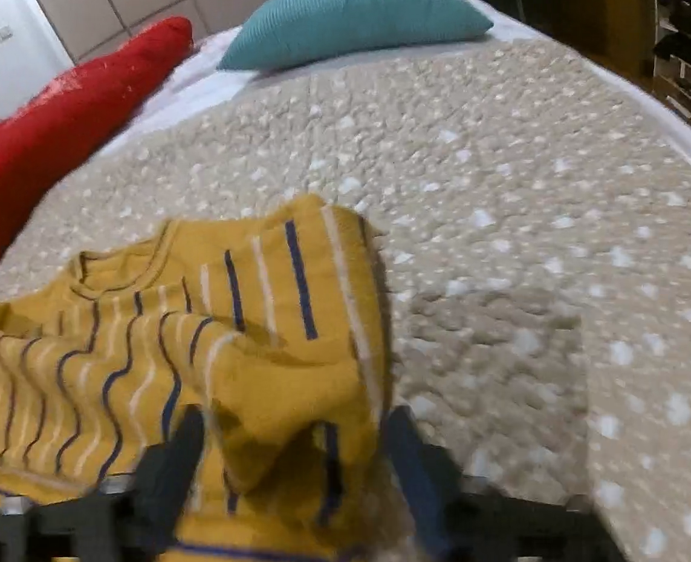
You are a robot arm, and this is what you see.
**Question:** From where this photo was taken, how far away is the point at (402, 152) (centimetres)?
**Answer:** 29.0 cm.

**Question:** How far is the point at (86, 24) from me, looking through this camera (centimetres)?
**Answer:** 133.5 cm.

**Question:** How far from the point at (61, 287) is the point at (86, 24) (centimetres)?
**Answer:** 213.9 cm.

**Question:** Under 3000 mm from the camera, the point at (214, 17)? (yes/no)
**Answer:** Yes.

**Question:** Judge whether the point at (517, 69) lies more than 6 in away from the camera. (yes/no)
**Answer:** Yes.

